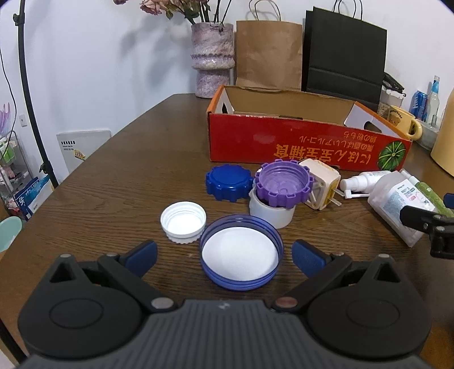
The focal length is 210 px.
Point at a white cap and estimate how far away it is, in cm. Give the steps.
Location: (183, 221)
Opposite edges: (160, 222), (205, 222)
Span in pixels = 205 - 160 = 45 px
Actual span ~ 4.1 cm
Depth = focal length * actual span / span in pixels = 210 * 4.1 / 45 = 19.1 cm
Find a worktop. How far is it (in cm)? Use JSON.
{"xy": [119, 182], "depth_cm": 26.2}
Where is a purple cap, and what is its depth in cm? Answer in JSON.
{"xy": [284, 186], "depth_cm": 18.6}
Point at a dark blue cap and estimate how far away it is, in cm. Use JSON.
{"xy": [228, 186], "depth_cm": 22.6}
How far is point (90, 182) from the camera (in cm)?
26.3
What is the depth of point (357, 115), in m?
0.412
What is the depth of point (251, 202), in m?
0.205
